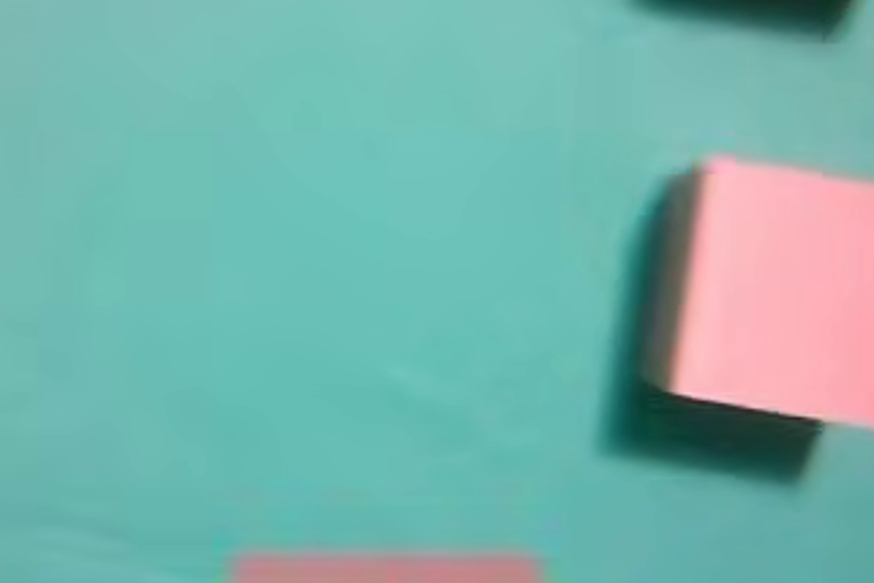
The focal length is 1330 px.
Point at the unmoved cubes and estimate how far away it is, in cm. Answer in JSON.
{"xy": [793, 295], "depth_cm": 17.3}
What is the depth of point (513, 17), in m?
0.197
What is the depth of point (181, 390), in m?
0.207
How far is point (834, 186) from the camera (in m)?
0.171
